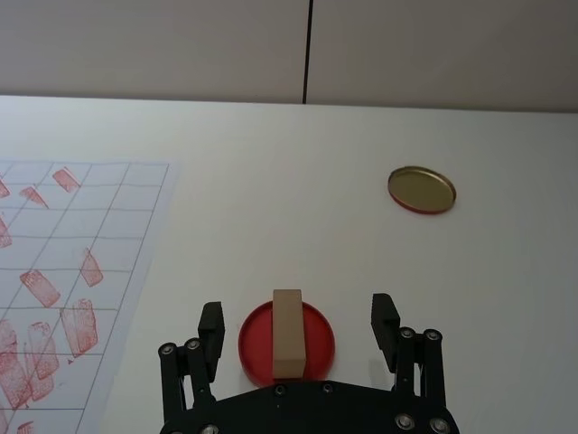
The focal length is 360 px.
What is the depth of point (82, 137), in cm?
38.9
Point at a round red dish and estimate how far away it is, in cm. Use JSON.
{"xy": [256, 334], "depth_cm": 24.1}
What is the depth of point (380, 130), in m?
0.43
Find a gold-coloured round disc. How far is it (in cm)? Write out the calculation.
Location: (422, 190)
Edge pixels: (388, 179), (454, 201)
Apparent span = sqrt((454 - 388)**2 + (201 - 179)**2) = 70 px
Physical span ~ 6.6 cm
Distance = focal length * physical span / apparent span = 360 * 6.6 / 70 = 33.9 cm
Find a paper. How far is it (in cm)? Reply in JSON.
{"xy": [81, 223], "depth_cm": 30.9}
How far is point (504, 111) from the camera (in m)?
0.48
